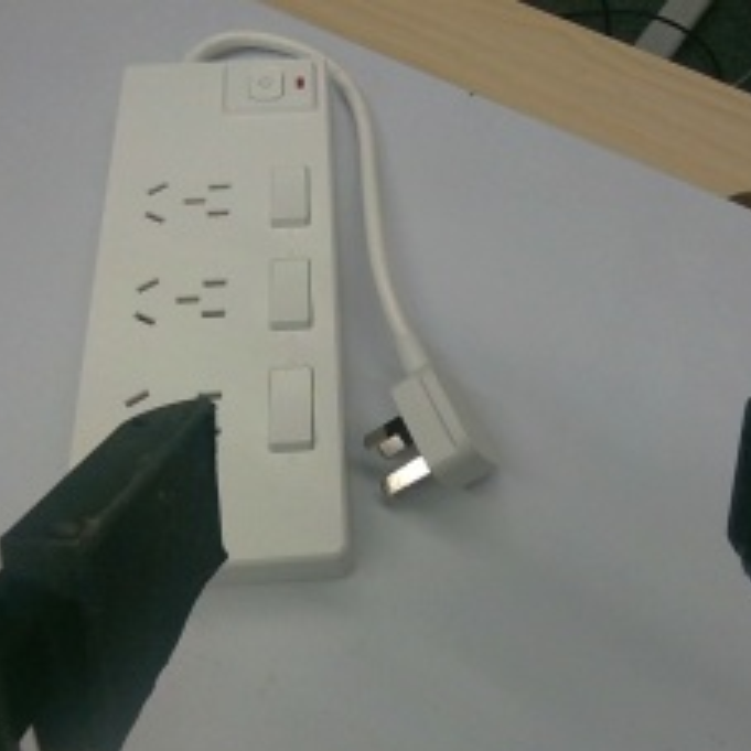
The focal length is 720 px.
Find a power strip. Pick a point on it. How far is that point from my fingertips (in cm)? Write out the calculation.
Where the fingertips would meet: pixel (465, 438), depth ≈ 11.2 cm
Power strip: pixel (213, 309), depth ≈ 24.8 cm
Ahead = object depth - fingertip depth = 24.8 - 11.2 = 13.6 cm
Right of the fingertips ≈ -7.6 cm
Down from the fingertips ≈ -3.6 cm
Total distance = sqrt(ahead^2 + right^2 + down^2) = sqrt(13.6^2 + (-7.6)^2 + (-3.6)^2) = 16.0 cm
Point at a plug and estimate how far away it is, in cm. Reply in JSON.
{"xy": [431, 438], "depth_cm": 22.1}
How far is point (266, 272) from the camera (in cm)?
25.5
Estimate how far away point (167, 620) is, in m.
0.08
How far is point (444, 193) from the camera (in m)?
0.30
